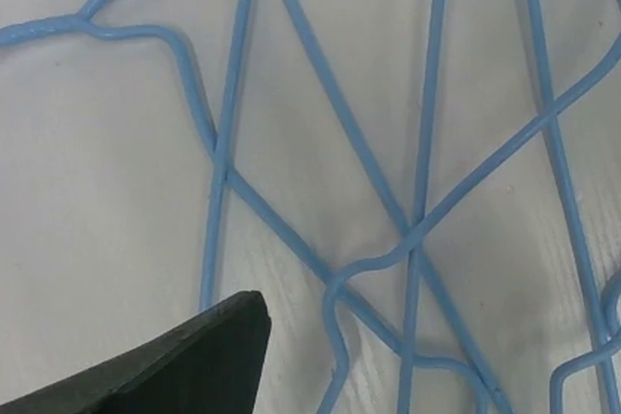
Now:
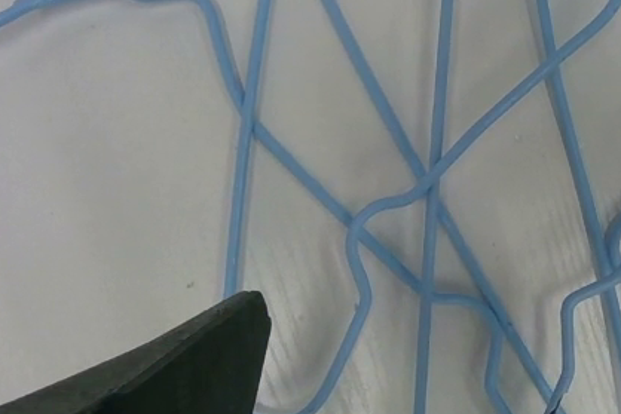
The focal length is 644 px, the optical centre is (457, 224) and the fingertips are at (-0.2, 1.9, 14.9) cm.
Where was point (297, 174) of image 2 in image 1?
[274, 225]
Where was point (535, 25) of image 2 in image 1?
[532, 71]
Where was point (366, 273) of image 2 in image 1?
[342, 335]
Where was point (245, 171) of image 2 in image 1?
[218, 219]
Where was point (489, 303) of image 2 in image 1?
[475, 367]
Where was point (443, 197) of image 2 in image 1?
[429, 252]
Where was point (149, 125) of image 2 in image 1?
[117, 171]
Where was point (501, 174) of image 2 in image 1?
[491, 230]
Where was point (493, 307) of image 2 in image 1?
[480, 372]
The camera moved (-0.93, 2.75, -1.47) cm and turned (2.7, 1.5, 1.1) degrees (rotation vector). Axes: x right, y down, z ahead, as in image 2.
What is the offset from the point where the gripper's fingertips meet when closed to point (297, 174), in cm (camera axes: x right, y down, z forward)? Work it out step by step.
In image 1: (274, 225)
Lens distortion: small
Without the rotation = (274, 225) rotated by (-2.7, -1.5, -1.1) degrees = (256, 259)
Disparity in y = 259 − 174 = 85 px
Pixels from centre = 259 − 224 = 35 px
Depth = (focal length × move down − pixels from centre × move ahead) / disparity = (644 × 2.75 − 35 × (-1.47)) / 85 = (1771 − (-51.45)) / 85 = 1822.45 / 85 = 21.4 cm
Right of the camera = (x − centre x) × depth / focal length = (297 − 457) × 21.4 / 644 = -5.3 cm
Down from the camera = (y − centre y) × depth / focal length = (174 − 224) × 21.4 / 644 = -1.7 cm
From the fingertips = (right, down, depth) − fingertips = (-5.3, -1.7, 21.4) − (-0.2, 1.9, 14.9) = (-5.1, -3.6, 6.5) cm
Would the fingertips close on that exact spot? no
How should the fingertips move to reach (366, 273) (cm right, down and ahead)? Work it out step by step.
In image 1: (342, 335)
Lens distortion: small
Without the rotation = (342, 335) rotated by (-2.7, -1.5, -1.1) degrees = (326, 370)
Disparity in y = 370 − 273 = 97 px
Pixels from centre = 370 − 224 = 146 px
Depth = (focal length × move down − pixels from centre × move ahead) / disparity = (644 × 2.75 − 146 × (-1.47)) / 97 = (1771 − (-214.62)) / 97 = 1985.62 / 97 = 20.5 cm
Right of the camera = (x − centre x) × depth / focal length = (366 − 457) × 20.5 / 644 = -2.9 cm
Down from the camera = (y − centre y) × depth / focal length = (273 − 224) × 20.5 / 644 = 1.6 cm
From the fingertips = (right, down, depth) − fingertips = (-2.9, 1.6, 20.5) − (-0.2, 1.9, 14.9) = (-2.7, -0.3, 5.6) cm
Would the fingertips close on that exact spot? no
